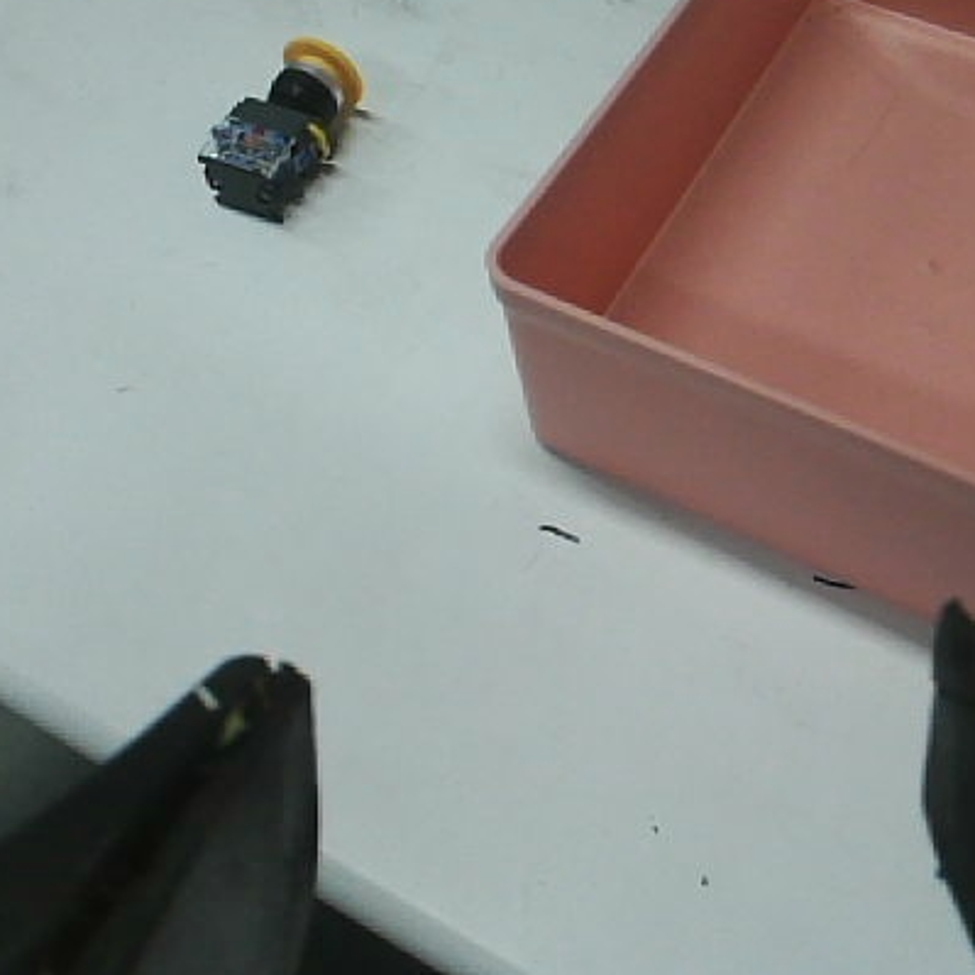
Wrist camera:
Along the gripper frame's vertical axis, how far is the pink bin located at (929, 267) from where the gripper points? down 2.0 inches
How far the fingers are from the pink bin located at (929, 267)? 16.3 inches
